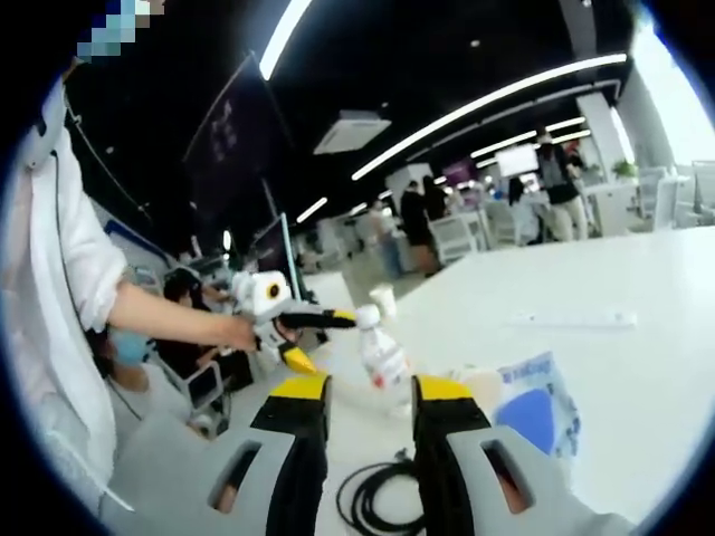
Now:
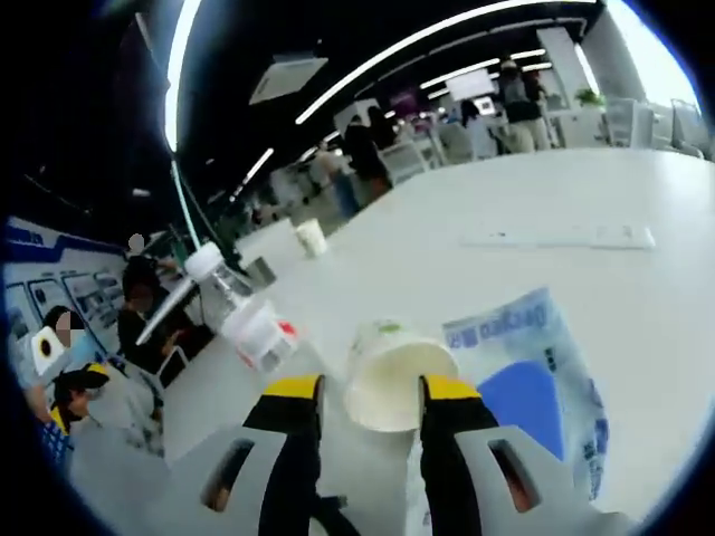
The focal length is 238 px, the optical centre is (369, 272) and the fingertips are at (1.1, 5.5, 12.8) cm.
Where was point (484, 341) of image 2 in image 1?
[514, 380]
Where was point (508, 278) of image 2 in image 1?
[532, 347]
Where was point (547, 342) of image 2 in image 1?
[550, 381]
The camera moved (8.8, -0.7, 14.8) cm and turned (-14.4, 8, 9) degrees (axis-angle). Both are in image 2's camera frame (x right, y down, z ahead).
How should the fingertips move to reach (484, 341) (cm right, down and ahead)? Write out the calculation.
Same point in image 1: (514, 380)
Lens distortion: too large to triangulate
Depth by eye ≈ 17.3 cm
Right of the camera ≈ 9.5 cm
Down from the camera ≈ 5.7 cm
Offset = (right, down, depth) - fingertips = (9.5, 5.7, 17.3) - (1.1, 5.5, 12.8) = (8.4, 0.2, 4.5) cm
Between the fingers? no
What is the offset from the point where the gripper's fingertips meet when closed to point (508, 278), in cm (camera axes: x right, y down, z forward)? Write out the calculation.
Same point in image 1: (532, 347)
Lens distortion: too large to triangulate
Depth by eye ≈ 23.1 cm
Right of the camera ≈ 15.5 cm
Down from the camera ≈ 0.7 cm
Offset = (right, down, depth) - fingertips = (15.5, 0.7, 23.1) - (1.1, 5.5, 12.8) = (14.4, -4.8, 10.3) cm
Between the fingers? no
